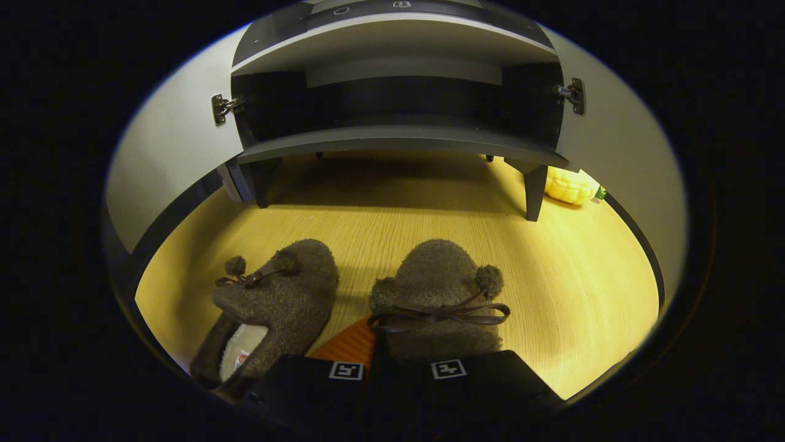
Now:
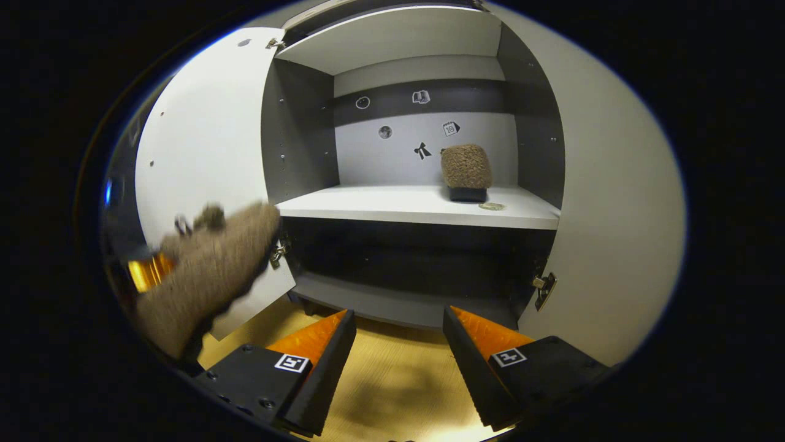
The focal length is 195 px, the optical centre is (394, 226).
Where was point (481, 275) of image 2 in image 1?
[483, 122]
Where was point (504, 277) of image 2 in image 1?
[510, 128]
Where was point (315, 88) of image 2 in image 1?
out of view
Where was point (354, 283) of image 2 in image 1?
[322, 129]
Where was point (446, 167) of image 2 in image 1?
out of view
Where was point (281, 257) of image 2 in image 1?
[229, 112]
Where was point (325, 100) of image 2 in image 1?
out of view
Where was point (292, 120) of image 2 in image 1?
out of view
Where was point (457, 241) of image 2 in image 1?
[444, 104]
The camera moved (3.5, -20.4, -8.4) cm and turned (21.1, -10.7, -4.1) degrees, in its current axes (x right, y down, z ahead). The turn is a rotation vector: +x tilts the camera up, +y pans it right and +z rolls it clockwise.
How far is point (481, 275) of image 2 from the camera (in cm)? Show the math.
Same point in image 1: (483, 122)
Lens distortion: too large to triangulate
Depth by eye ≈ 37.3 cm
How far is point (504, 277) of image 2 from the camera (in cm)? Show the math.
Same point in image 1: (510, 128)
Lens distortion: too large to triangulate
Depth by eye ≈ 35.0 cm
